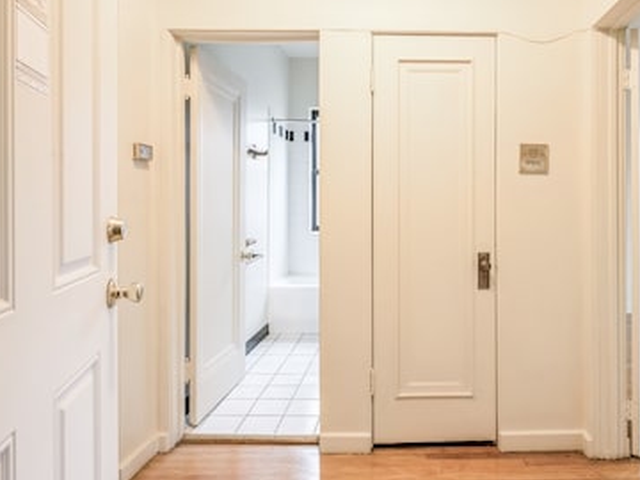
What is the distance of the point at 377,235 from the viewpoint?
2.34 metres

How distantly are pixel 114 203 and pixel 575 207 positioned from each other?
1.95 meters

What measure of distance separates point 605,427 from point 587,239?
0.87m

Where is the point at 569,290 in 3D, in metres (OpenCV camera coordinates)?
(1.20, 0.25, 2.21)

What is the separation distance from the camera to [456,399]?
7.75ft

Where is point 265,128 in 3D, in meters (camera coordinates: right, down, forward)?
(-0.47, -1.03, 4.57)

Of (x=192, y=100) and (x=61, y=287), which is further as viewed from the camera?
(x=192, y=100)

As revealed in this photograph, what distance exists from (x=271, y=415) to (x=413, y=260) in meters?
1.24

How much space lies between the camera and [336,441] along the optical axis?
2421mm

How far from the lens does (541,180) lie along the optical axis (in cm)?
220

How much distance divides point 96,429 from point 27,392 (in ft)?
1.06

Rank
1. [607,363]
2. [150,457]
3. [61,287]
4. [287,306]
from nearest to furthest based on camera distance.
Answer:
[61,287]
[607,363]
[150,457]
[287,306]

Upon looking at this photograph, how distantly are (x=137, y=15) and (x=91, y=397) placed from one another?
5.99 feet

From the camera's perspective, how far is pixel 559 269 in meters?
2.22

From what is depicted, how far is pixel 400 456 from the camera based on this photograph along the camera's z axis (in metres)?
2.35

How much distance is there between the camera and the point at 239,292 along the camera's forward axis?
3.25m

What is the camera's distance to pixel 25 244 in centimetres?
83

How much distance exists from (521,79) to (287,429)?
2.14 metres

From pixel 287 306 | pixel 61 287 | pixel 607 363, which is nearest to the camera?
pixel 61 287

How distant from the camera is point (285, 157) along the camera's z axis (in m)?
5.24

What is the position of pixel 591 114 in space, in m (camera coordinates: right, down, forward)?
(1.26, -0.58, 2.07)

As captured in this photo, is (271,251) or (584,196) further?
(271,251)

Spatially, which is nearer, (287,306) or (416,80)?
(416,80)
